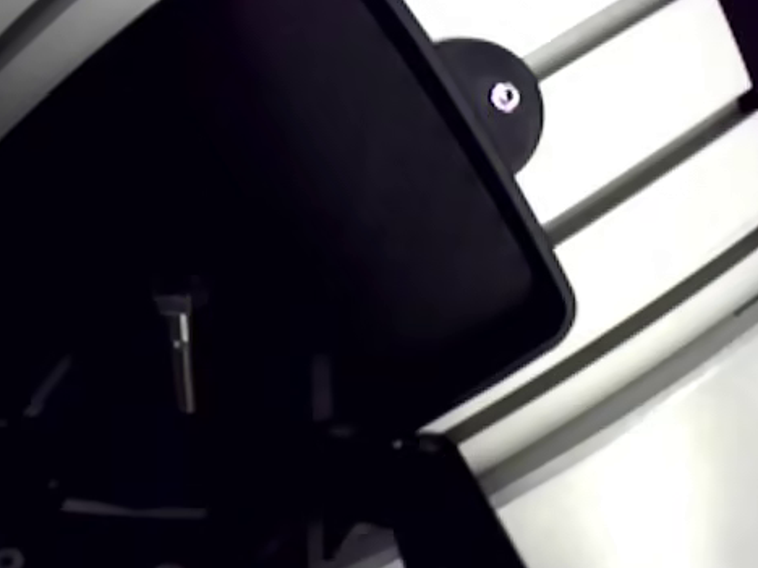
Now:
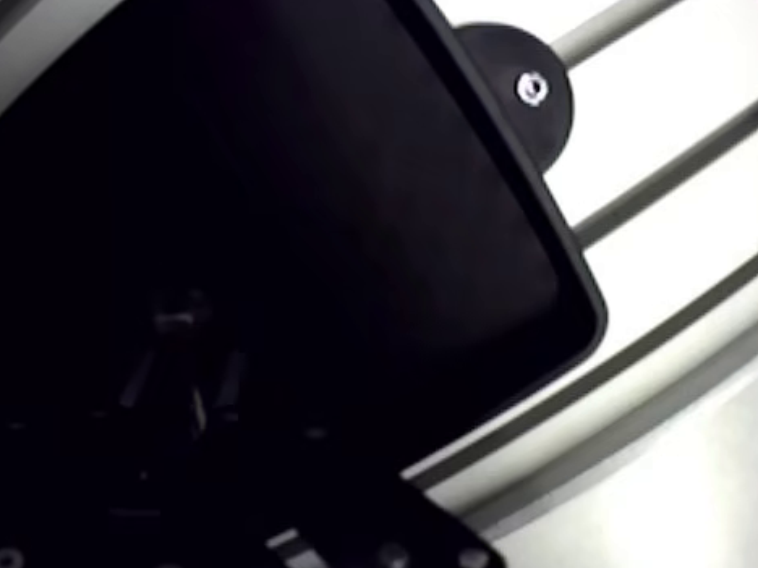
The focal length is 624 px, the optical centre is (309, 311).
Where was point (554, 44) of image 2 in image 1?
[527, 58]
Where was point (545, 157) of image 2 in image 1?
[516, 159]
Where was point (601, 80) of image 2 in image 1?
[572, 89]
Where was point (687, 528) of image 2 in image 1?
[661, 514]
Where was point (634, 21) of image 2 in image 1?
[603, 36]
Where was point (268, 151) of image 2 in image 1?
[266, 151]
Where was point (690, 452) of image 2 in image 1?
[661, 439]
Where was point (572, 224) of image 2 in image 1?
[543, 221]
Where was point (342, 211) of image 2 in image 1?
[332, 206]
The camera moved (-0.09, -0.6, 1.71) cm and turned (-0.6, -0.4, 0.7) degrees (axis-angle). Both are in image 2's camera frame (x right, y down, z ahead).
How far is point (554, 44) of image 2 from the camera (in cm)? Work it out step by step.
Match in image 1: (527, 58)
Lens distortion: too large to triangulate
Depth by eye ≈ 15.0 cm
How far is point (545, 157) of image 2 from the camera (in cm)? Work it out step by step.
Match in image 1: (516, 159)
Lens distortion: too large to triangulate
Depth by eye ≈ 15.1 cm
